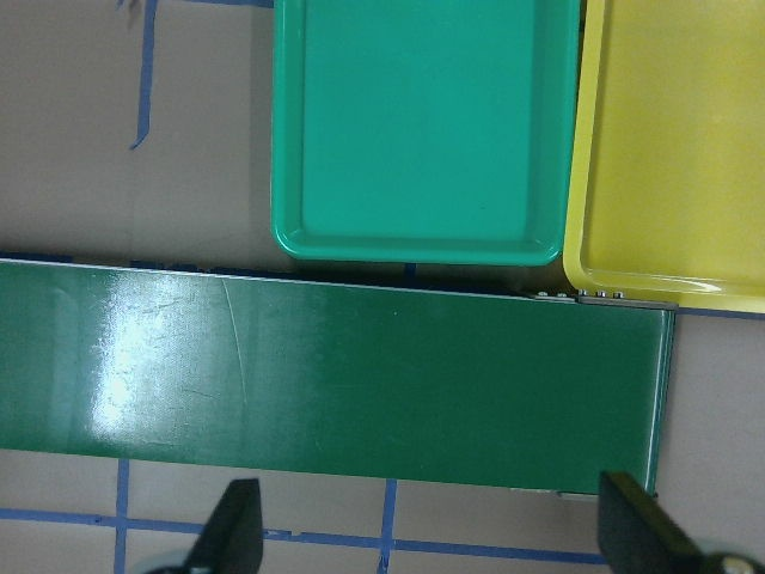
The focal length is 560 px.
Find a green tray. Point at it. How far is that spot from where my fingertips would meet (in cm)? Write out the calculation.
Where the fingertips would meet: pixel (425, 487), depth: about 16.0 cm
Green tray: pixel (423, 113), depth: about 48.5 cm
Ahead = object depth - fingertip depth = 48.5 - 16.0 = 32.5 cm
Right of the fingertips: about 2.2 cm
Down from the fingertips: about -20.9 cm
Distance = sqrt(ahead^2 + right^2 + down^2) = sqrt(32.5^2 + 2.2^2 + (-20.9)^2) = 38.7 cm
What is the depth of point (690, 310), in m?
0.498
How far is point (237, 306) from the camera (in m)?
0.431
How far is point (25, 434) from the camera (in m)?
0.439
